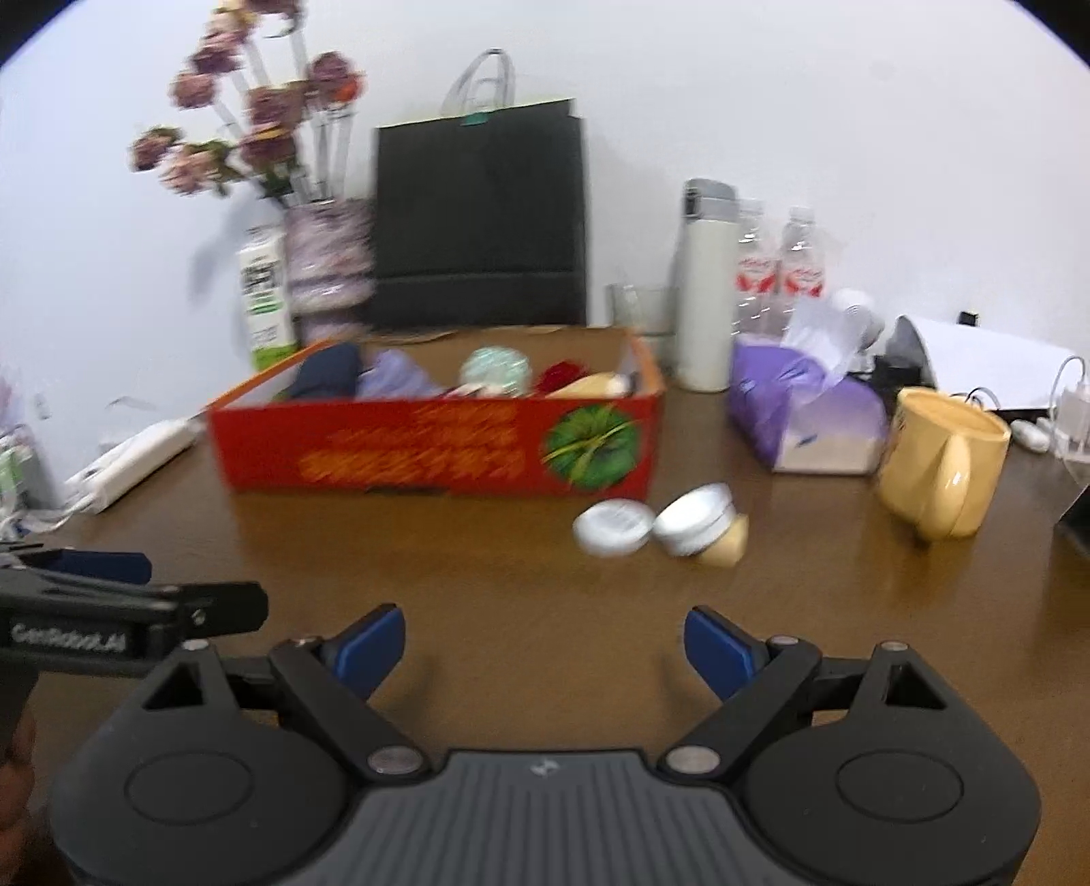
> With col = int(2 * x / width), which index would the yellow mug get, column 0 or column 1?
column 1
> Which way should I push the yellow mug to get it closer to the white lid: right or left, from the camera's view?
left
> If someone named the wrong side of the flower vase for the white flask from the camera's view, which side would a correction say: right or left?
right
> Facing the lens head-on, would the flower vase be off to your left or right?
right
> In a top-to-bottom list of what's in the photo, would the white flask be placed after the white lid?
no
